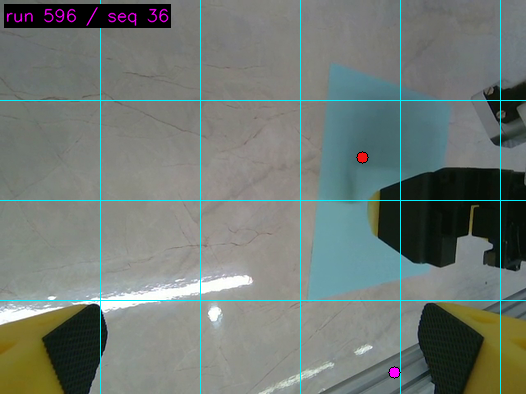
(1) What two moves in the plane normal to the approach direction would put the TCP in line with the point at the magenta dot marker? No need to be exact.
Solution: Right: 154 mm and down: 264 mm.
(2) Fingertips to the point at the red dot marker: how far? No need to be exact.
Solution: 218 mm.
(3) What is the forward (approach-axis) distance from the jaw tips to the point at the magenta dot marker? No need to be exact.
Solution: 170 mm.
